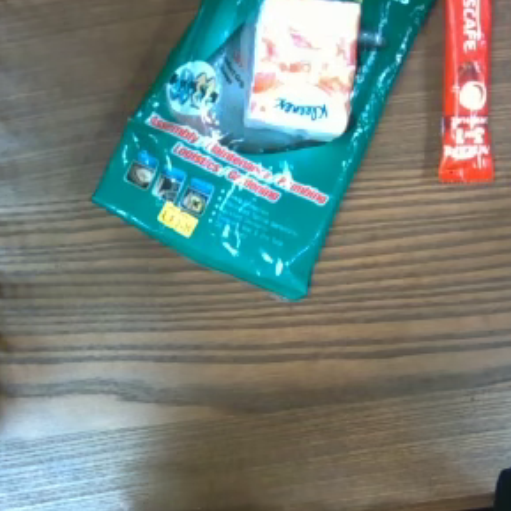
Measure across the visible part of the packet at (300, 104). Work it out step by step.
True span ≈ 12.4 cm
Edges: (174, 50), (371, 135)
Apparent span = √((371 - 174)² + (135 - 50)²) = 215 px
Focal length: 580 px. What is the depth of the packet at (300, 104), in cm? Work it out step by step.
Depth = focal length · true span / apparent span = 580 · 12.4 / 215 = 33.5 cm
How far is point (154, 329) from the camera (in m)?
0.363
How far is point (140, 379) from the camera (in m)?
0.366
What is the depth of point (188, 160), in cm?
32.9
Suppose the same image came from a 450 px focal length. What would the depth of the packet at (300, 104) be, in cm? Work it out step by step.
Depth = focal length · true span / apparent span = 450 · 12.4 / 215 = 26.0 cm
